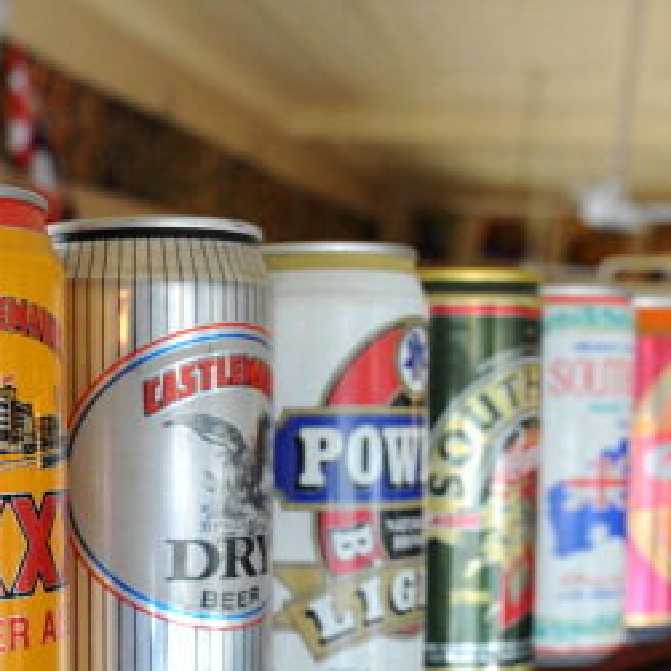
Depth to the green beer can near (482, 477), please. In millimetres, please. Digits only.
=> 502
